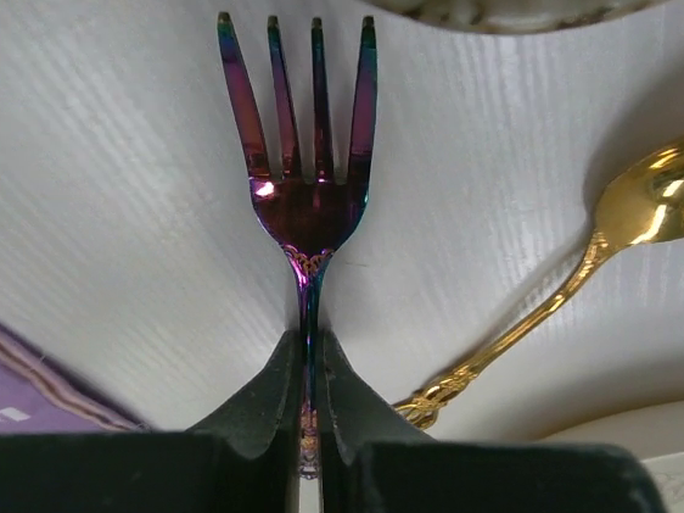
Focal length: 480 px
From where this photo was taken, how far away is the spot at (464,363)? Roughly is fine. 6 inches.
From where this photo was taken, how far away is the spot at (230,84)? Roughly is fine. 3 inches.
From where this photo was taken, how far away is the spot at (470,230)? Roughly is fine. 5 inches.
From where this photo was taken, how far away is the spot at (167,84)? Roughly is fine. 4 inches.
From where this photo was taken, how far away is the spot at (617,112)? Roughly is fine. 4 inches.
From where this photo was taken, how far away is the spot at (291,151)? Roughly is fine. 4 inches.
Depth estimate for the spot at (178,85), please. Roughly is fine. Roughly 4 inches from the viewpoint.
Estimate, in the real 3D scene, the distance from the spot at (470,230) to the spot at (291,151). Roughly is fine. It comes to 2 inches.
